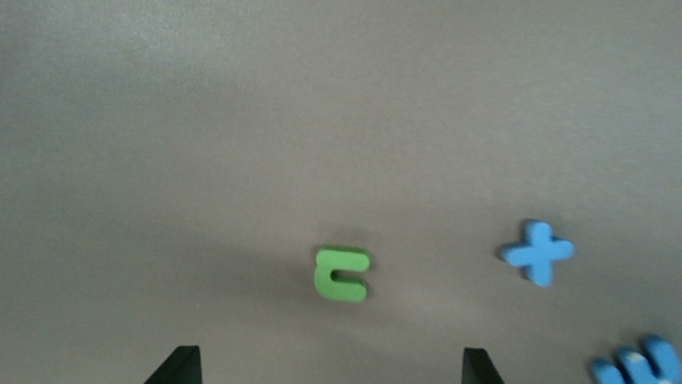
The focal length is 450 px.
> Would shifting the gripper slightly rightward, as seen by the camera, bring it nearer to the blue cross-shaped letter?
yes
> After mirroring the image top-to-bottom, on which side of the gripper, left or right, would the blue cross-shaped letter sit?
right
